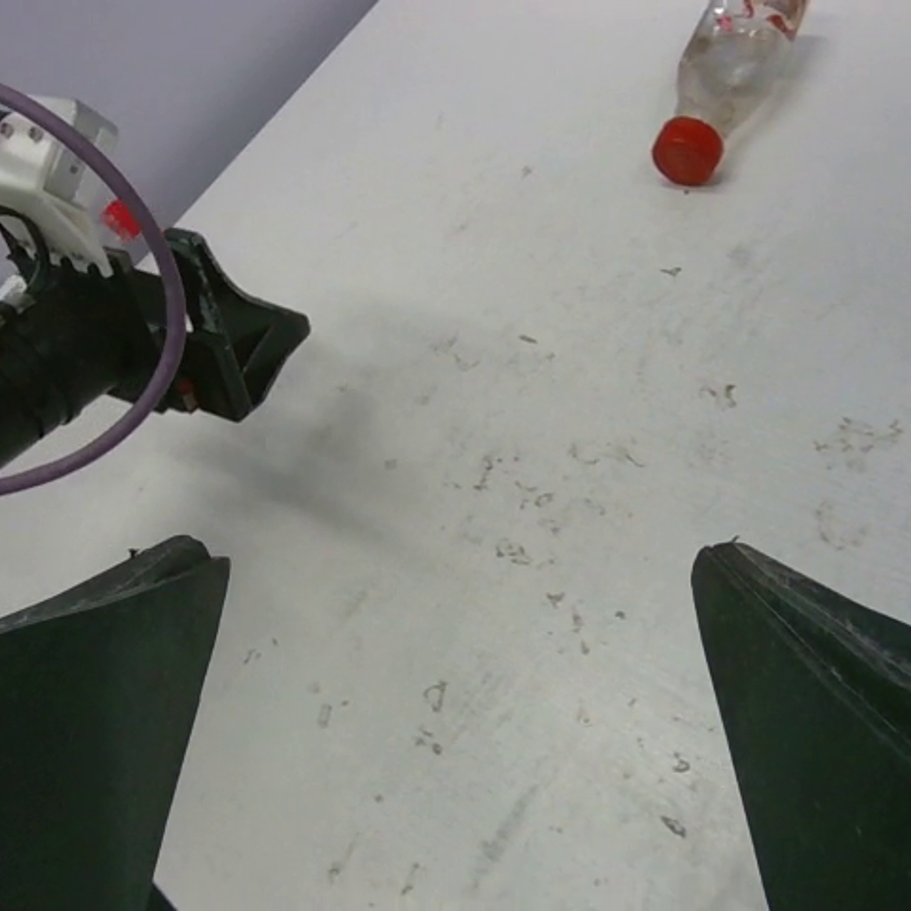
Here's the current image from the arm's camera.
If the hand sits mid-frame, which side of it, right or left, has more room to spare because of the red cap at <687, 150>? Left.
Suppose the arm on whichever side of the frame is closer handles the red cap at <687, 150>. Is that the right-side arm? Yes.
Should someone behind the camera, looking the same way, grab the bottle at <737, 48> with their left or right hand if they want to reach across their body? Left.
